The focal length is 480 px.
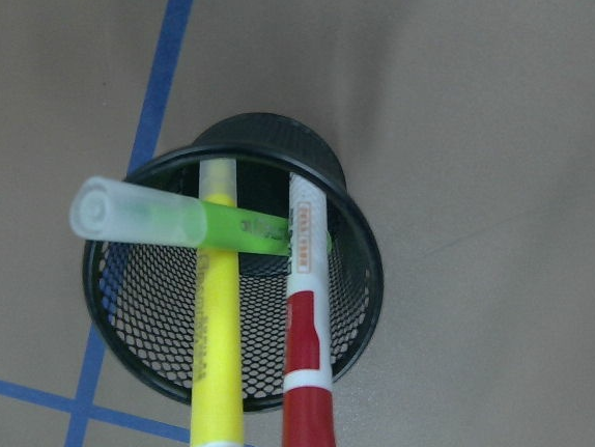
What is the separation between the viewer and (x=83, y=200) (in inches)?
4.67

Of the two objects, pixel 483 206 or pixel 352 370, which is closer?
pixel 483 206

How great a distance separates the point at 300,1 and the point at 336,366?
0.485 ft

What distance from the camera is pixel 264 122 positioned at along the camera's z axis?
0.21 m

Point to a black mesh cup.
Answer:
(373, 283)

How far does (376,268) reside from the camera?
5.59 inches

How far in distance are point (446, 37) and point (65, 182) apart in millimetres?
185

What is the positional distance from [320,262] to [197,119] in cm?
9.9

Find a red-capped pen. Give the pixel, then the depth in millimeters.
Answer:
(308, 398), 133 millimeters

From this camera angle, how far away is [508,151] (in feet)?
0.73

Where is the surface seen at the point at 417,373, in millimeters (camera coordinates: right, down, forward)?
(66, 84, 264)

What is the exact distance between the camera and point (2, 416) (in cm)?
27.8

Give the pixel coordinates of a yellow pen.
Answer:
[215,365]

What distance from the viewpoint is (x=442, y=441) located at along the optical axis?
28.0 cm

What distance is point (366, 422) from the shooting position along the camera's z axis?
276 mm

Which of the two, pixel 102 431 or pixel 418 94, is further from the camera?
pixel 102 431

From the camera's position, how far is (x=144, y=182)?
0.14 metres

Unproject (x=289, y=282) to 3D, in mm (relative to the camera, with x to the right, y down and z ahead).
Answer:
(-3, 20, 159)

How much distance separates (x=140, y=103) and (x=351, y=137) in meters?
0.10

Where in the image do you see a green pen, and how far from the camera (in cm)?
(202, 222), 14.5 cm

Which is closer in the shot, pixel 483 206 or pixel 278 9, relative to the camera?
pixel 278 9
